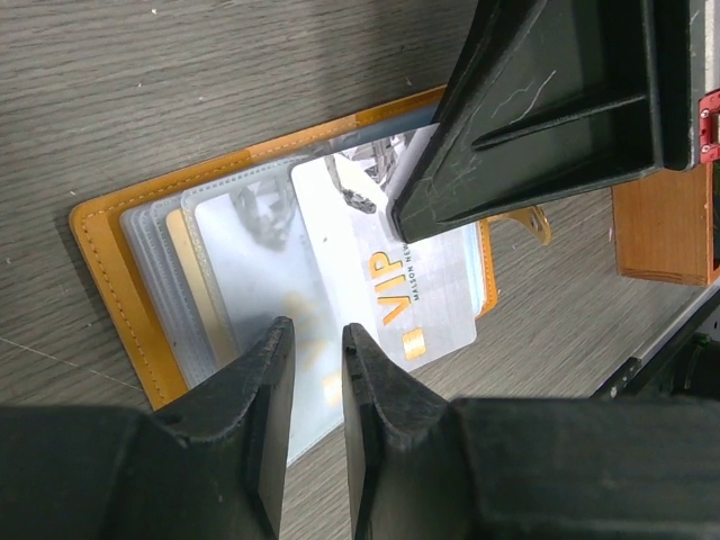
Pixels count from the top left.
(1) The spot at pixel (590, 279) — depth?
A. 30.2 centimeters B. 61.5 centimeters
Solution: A. 30.2 centimeters
(2) Estimate depth: the spot at pixel (128, 207).
A. 18.8 centimeters B. 6.3 centimeters C. 13.1 centimeters D. 9.1 centimeters
Solution: C. 13.1 centimeters
(3) Is the spot at pixel (35, 298) located more distant from the camera compared to the spot at pixel (617, 461)?
A. No B. Yes
Solution: B. Yes
(4) Which of the spot at pixel (27, 303) and the spot at pixel (573, 186) is at the greater distance from the camera?
A. the spot at pixel (27, 303) B. the spot at pixel (573, 186)
Solution: B. the spot at pixel (573, 186)
(5) Along the viewing direction, how far away is the spot at pixel (590, 48)?
A. 29.7 centimeters B. 14.8 centimeters
Solution: B. 14.8 centimeters
(6) Find the distance between the spot at pixel (590, 279) and the spot at pixel (617, 461).
A. 15.0 centimeters B. 29.6 centimeters
Solution: B. 29.6 centimeters
